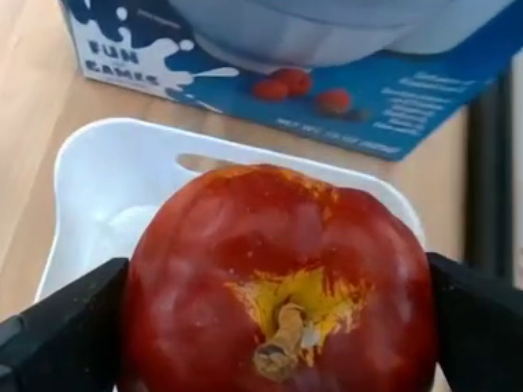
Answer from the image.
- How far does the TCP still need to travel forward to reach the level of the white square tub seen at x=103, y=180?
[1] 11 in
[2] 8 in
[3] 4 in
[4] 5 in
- [3] 4 in
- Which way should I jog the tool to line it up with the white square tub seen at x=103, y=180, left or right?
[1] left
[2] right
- [1] left
